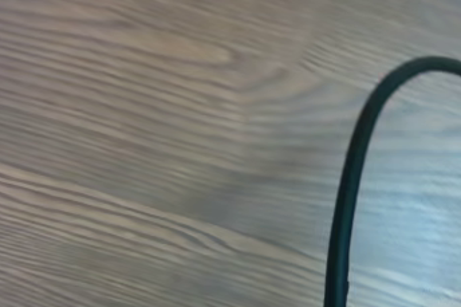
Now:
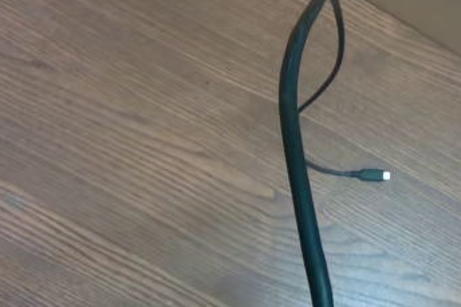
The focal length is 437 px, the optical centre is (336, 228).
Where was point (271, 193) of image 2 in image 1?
[227, 56]
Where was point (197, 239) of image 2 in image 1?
[143, 143]
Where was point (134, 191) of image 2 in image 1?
[44, 96]
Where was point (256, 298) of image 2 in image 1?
[240, 205]
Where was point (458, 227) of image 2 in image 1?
out of view
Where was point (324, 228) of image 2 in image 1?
[314, 88]
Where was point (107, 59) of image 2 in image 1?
out of view
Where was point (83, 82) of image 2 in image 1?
out of view
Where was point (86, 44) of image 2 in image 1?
out of view
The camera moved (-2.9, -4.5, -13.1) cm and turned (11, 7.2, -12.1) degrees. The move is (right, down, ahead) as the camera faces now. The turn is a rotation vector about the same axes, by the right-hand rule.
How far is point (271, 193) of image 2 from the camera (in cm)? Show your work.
Match in image 1: (227, 56)
Lens distortion: small
Without the rotation = (227, 56) rotated by (-11, -7.2, 12.1) degrees = (205, 119)
Parallax in y = 119 - 193 = -74 px
Pixels from centre = 119 - 228 = -109 px
Depth = (focal length * move down - pixels from centre * move ahead) / parallax = (437 * (-4.5) - (-109) * (-13.1)) / (-74) = (-1966.5 - 1427.9) / (-74) = -3394.4 / (-74) = 45.9 cm
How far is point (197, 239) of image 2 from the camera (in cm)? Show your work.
Match in image 1: (143, 143)
Lens distortion: small
Without the rotation = (143, 143) rotated by (-11, -7.2, 12.1) degrees = (95, 179)
Parallax in x = 95 - 197 = -102 px
Pixels from centre = 95 - 336 = -241 px
Depth = (focal length * move right - pixels from centre * move ahead) / parallax = (437 * (-2.9) - (-241) * (-13.1)) / (-102) = (-1267.3 - 3157.1) / (-102) = -4424.4 / (-102) = 43.4 cm
